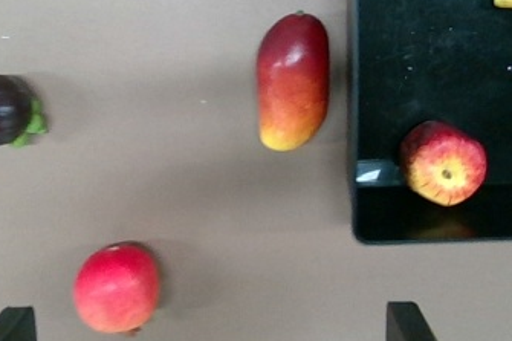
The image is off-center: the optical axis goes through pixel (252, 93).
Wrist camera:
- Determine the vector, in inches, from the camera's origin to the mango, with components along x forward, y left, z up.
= (19.2, -1.3, 0.4)
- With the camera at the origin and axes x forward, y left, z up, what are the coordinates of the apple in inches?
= (19.4, -6.2, -2.2)
